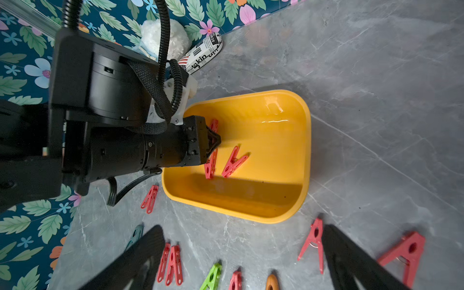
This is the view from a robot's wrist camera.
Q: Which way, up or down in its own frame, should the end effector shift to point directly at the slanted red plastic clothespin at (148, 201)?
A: In the tool frame, the vertical direction toward the slanted red plastic clothespin at (148, 201) is down.
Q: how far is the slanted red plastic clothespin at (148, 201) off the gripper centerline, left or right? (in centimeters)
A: Close to 20.0 cm to the left.
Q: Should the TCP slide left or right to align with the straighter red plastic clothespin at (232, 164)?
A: For the straighter red plastic clothespin at (232, 164), it's left.
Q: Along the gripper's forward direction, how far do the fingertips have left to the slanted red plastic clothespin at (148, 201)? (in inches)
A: Approx. 8.0 in.
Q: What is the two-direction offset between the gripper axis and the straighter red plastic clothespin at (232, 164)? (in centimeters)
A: Aligning the claw with the straighter red plastic clothespin at (232, 164) in the gripper frame takes 1.1 cm to the left and 7.4 cm down.
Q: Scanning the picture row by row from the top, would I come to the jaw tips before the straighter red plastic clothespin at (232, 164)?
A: No.
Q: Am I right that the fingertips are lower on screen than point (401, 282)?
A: No.
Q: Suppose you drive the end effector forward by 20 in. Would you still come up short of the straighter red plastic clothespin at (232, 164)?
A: No.
